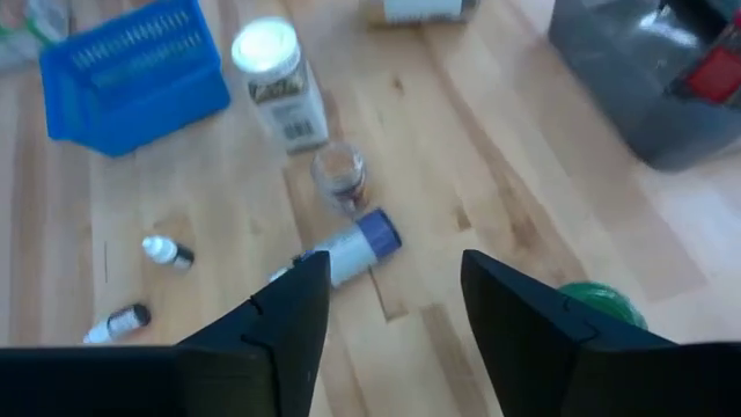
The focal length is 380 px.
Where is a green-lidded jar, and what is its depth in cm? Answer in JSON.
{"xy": [595, 294], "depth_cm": 16.5}
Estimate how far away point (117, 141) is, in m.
0.340
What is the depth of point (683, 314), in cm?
25.2
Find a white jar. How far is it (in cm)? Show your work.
Location: (266, 48)
Opposite edges: (252, 97), (310, 72)
Span in pixels = √((310 − 252)² + (97 − 72)²) = 63 px
Real span ≈ 4.5 cm
Distance from the camera = focal length × real span ÷ span in pixels = 380 × 4.5 ÷ 63 = 27.1 cm
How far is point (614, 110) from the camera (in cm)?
30.4
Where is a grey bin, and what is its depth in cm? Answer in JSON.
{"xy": [637, 27], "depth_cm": 34.7}
